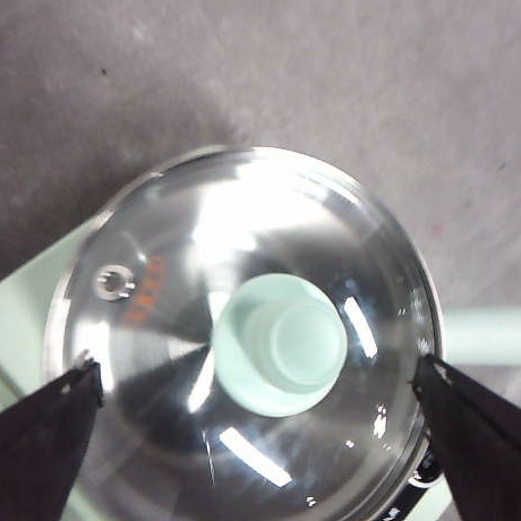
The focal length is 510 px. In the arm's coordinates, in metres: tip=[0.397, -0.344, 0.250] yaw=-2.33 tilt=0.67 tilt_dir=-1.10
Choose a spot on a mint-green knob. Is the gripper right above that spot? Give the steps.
Mint-green knob: pixel (280, 343)
Spot straight below the gripper: (223, 378)
Gap right in the image ≈ 0.012 m
Gap up in the image ≈ 0.010 m
Image right, in the arm's axes = (cos(yaw), sin(yaw)) = (cos(-2.33), sin(-2.33)) = (-0.688, -0.725)
Image up, in the arm's axes = (-sin(yaw), cos(yaw)) = (0.725, -0.688)
Move = gap right × image right + gap up × image up = 0.012 × (-0.688, -0.725) + 0.010 × (0.725, -0.688) = (-0.001, -0.016) m
Target = tip + move = (0.397, -0.344) + (-0.001, -0.016) = (0.396, -0.360) m
Length of the move = √((-0.001)² + (-0.016)²) = 0.016 m
Lined up (within 0.02 m)? 0.016 < 0.02, so yes
